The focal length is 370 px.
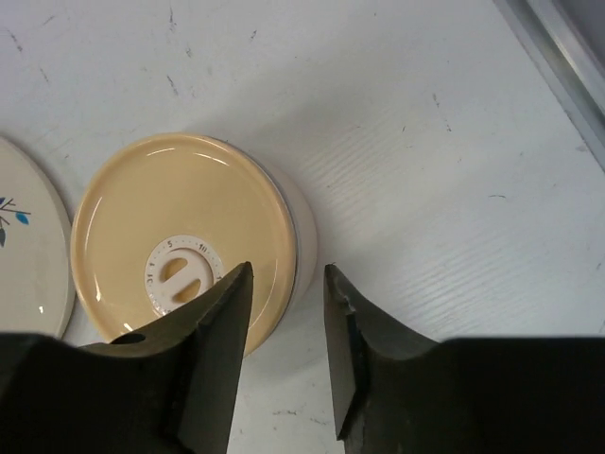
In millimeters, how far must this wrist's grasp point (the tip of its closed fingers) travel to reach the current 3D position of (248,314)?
24

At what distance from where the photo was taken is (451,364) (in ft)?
0.107

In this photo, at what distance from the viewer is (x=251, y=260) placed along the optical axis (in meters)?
0.169

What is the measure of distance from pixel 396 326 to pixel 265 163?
0.557 ft

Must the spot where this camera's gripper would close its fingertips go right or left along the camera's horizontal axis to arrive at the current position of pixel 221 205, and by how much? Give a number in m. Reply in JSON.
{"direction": "left", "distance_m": 0.031}

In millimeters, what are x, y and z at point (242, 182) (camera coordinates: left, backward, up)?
(27, -167, 23)

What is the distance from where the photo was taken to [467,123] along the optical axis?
211 mm

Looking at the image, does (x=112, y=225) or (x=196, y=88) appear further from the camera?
(x=196, y=88)

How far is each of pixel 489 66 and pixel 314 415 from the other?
0.773ft

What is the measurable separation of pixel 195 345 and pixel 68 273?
0.236m

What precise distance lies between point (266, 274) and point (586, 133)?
0.621 feet

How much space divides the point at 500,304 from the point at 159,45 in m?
0.272

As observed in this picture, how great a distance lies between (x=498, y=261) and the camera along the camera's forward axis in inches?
8.30

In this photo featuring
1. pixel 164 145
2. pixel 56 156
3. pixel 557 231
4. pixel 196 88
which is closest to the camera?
pixel 164 145

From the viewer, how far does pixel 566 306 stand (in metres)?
0.204

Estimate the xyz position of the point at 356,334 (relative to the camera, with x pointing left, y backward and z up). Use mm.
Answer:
(-12, -80, -22)

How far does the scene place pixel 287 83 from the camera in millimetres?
231

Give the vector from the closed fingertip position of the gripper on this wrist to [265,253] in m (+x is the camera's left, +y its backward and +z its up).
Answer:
(0.011, -0.017, 0.007)

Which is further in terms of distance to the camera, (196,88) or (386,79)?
(196,88)

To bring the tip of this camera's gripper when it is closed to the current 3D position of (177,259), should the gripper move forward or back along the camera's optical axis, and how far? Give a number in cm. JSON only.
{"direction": "forward", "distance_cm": 2.9}

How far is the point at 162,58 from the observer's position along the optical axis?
248 mm

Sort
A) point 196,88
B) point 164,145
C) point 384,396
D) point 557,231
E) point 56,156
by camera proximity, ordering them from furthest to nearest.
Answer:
point 56,156, point 196,88, point 557,231, point 164,145, point 384,396

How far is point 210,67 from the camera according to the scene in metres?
0.242

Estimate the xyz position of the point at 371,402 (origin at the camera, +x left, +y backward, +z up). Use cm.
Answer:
(-1.0, -5.4, -2.5)

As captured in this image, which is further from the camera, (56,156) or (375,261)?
(56,156)

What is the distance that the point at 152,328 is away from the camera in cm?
8.3

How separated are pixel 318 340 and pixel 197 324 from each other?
161 millimetres
